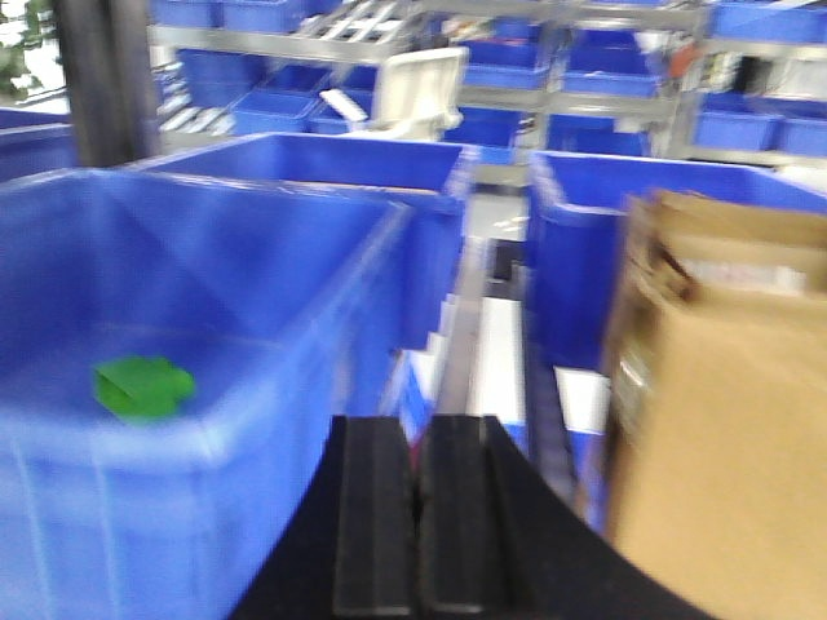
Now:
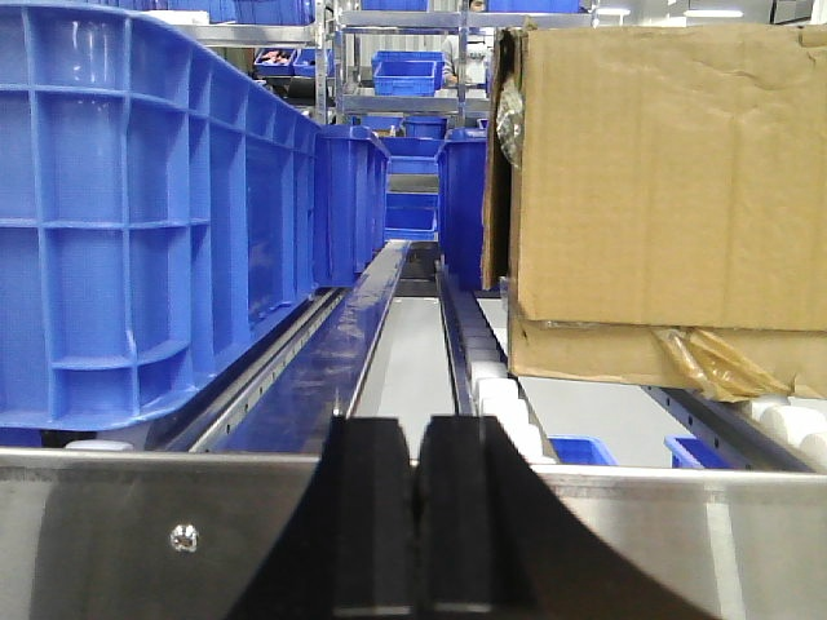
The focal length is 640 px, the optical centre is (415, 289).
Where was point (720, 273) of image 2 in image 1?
out of view
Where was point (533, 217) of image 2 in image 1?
[646, 503]
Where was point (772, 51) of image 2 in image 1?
out of view
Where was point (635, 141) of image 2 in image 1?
[781, 450]
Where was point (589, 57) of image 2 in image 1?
[742, 352]
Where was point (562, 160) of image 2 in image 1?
[690, 453]
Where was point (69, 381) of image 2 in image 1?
out of view
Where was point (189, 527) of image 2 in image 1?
out of view
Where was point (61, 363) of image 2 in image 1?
out of view
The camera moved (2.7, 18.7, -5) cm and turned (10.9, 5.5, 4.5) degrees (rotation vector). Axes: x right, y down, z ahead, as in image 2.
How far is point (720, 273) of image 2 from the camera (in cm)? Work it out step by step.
Match in image 1: out of view, so can't triangulate
Depth ≈ 33.0 cm
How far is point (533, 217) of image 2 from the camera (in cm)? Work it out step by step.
Match in image 1: (646, 503)
Lens distortion: small
Without the rotation = (646, 503) rotated by (-10.9, -5.5, -4.5) degrees = (616, 621)
Shift in y = 621 - 217 = 404 px
Pixels from centre = 621 - 289 = 332 px
Depth = (focal length × move down - pixels from centre × move ahead) / shift = (640 × 18.7 - 332 × (-5)) / 404 = (11968 - (-1660)) / 404 = 13628 / 404 = 33.7 cm
